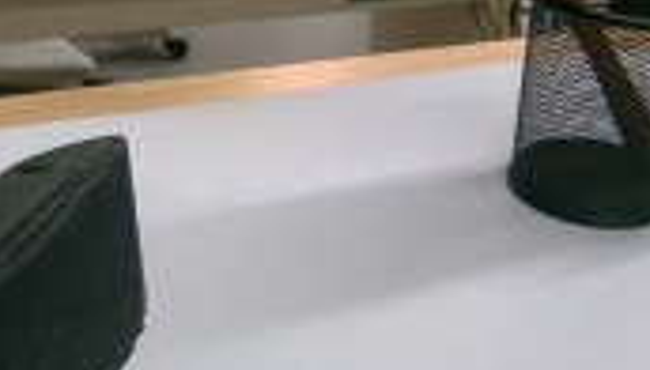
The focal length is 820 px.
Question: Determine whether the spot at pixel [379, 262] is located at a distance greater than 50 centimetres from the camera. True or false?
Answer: False

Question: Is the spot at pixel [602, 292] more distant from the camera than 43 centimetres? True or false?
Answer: False

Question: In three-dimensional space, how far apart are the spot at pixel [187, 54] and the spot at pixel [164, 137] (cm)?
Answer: 189.6

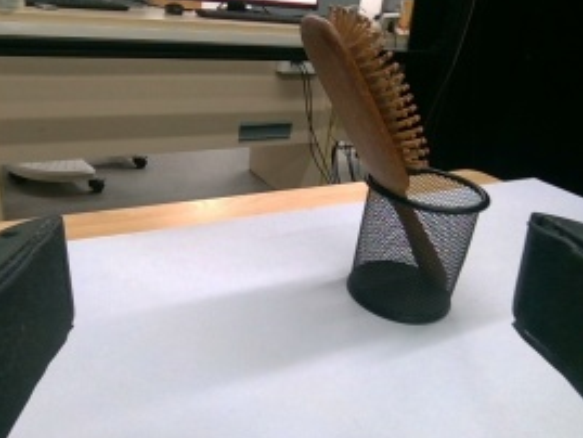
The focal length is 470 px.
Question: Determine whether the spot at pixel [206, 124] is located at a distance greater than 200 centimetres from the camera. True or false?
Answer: False

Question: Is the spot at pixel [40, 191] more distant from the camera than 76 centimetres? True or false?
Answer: True

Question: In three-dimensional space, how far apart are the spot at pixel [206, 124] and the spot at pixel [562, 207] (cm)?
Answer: 116.0

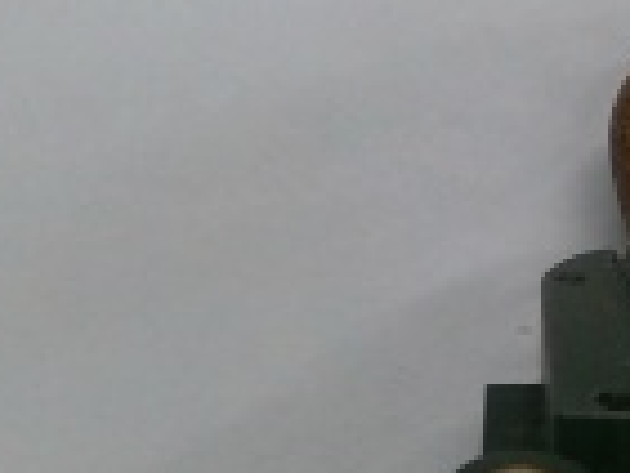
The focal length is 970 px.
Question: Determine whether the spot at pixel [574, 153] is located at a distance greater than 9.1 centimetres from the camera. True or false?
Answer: True

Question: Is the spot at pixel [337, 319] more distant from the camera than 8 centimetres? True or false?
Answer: True

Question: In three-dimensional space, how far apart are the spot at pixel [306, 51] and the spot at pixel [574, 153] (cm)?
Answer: 4.3

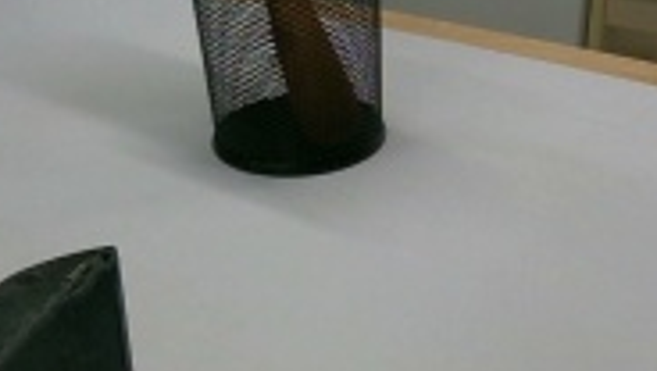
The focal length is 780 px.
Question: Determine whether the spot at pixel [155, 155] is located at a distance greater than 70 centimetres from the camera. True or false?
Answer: False

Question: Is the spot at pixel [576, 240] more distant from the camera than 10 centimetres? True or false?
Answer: True

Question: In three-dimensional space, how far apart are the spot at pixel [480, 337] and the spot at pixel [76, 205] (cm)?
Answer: 18.5

